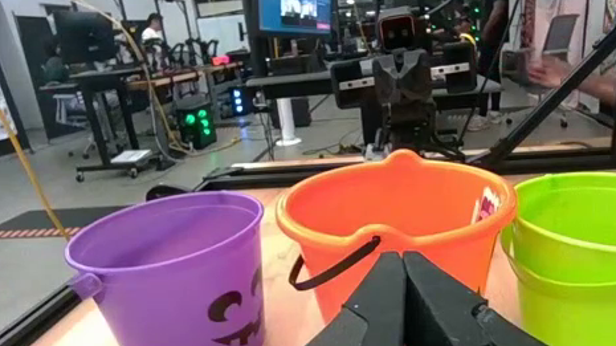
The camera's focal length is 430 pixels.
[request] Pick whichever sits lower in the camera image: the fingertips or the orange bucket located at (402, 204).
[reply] the fingertips
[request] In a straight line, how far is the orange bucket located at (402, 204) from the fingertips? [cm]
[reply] 28.2 centimetres
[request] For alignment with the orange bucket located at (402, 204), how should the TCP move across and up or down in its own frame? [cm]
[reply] 2.5 centimetres to the right; 7.8 centimetres down
